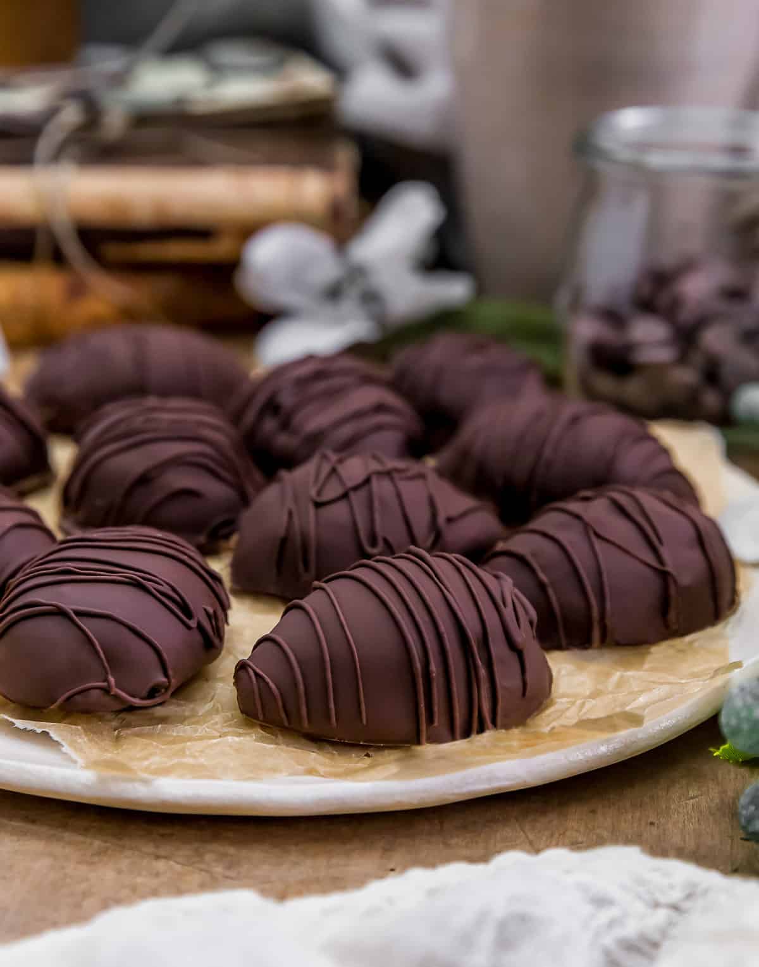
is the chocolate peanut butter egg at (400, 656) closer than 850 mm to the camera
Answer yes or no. Yes.
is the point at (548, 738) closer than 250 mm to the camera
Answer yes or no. No.
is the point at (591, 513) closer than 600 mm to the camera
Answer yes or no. Yes.
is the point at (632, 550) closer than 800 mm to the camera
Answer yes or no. Yes.
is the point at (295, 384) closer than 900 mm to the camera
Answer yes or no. Yes.
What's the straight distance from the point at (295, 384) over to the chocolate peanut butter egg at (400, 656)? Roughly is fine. 5 in.
